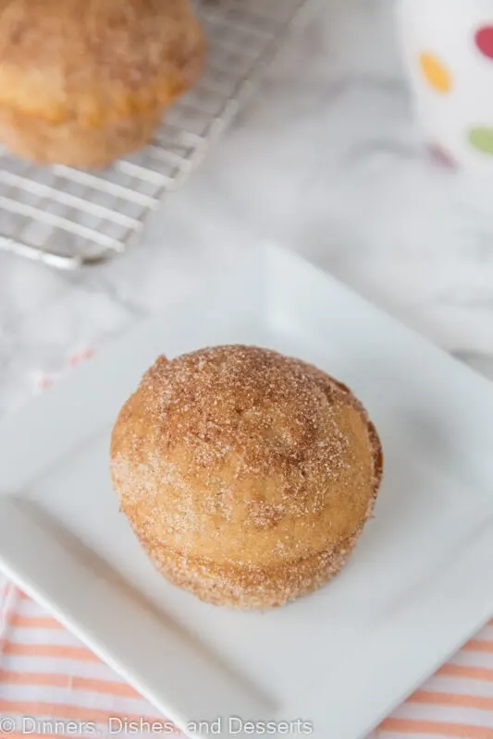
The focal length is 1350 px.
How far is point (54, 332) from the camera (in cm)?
45.7
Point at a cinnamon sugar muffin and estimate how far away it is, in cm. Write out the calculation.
Pixel: (244, 473)
Edges: (129, 399), (353, 543)
Span in pixels = √((353 − 129)² + (543 − 399)²) = 266 px
Actual span ≈ 7.1 cm
Distance from the camera = focal length × actual span ÷ span in pixels = 1350 × 7.1 ÷ 266 = 36.0 cm
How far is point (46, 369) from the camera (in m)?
0.45
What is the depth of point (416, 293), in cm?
47.1
